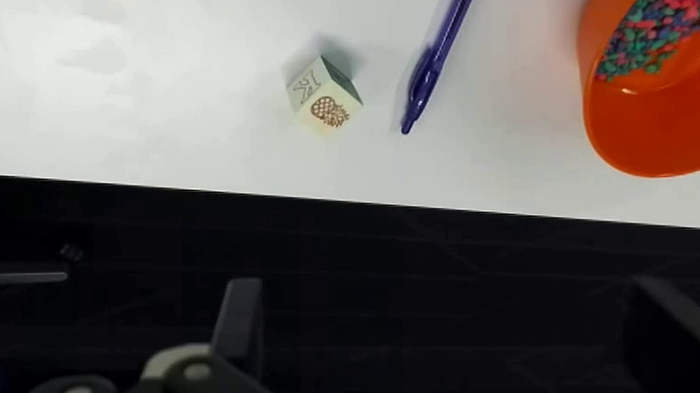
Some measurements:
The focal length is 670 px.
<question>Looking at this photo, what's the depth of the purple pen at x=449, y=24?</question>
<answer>41.0 centimeters</answer>
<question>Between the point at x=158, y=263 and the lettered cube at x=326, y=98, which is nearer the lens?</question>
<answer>the lettered cube at x=326, y=98</answer>
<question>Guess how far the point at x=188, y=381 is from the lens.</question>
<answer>11.1 centimeters</answer>
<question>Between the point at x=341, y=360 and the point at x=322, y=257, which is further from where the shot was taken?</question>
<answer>the point at x=341, y=360</answer>
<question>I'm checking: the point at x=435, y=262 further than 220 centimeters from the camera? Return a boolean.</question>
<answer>false</answer>
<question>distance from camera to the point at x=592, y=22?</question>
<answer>40.5 centimeters</answer>
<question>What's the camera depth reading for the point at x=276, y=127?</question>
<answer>43.3 centimeters</answer>
